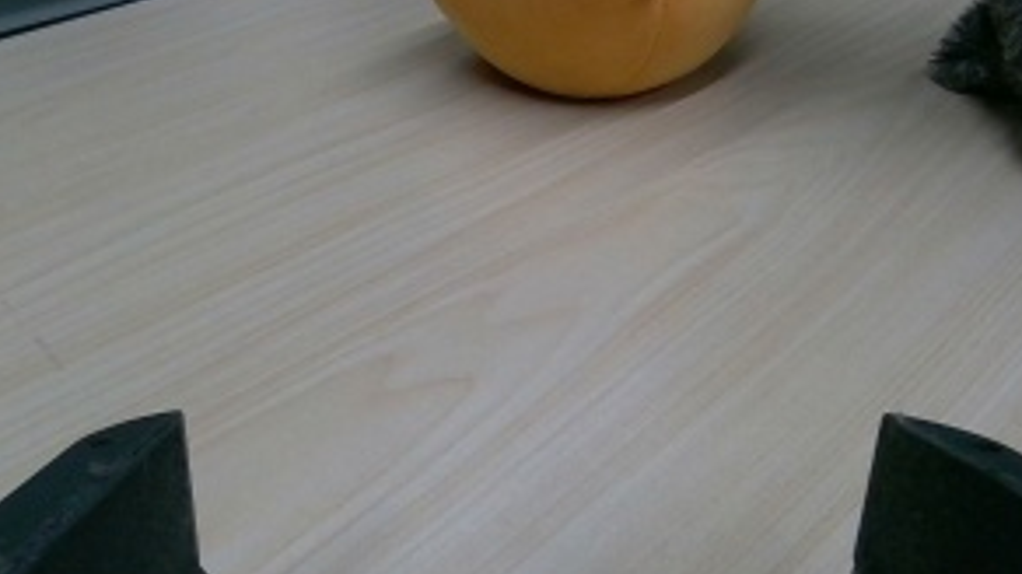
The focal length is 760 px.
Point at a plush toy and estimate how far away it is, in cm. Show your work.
Position in the image: (586, 36)
Edges: (463, 36), (729, 36)
Size in the image = 729 − 463 = 266 px
Real size ≈ 10.2 cm
Depth = focal length × real size / size in the image = 760 × 10.2 / 266 = 29.1 cm
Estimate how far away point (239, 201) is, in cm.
26.8
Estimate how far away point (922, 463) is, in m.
0.086
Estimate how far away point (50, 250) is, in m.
0.252
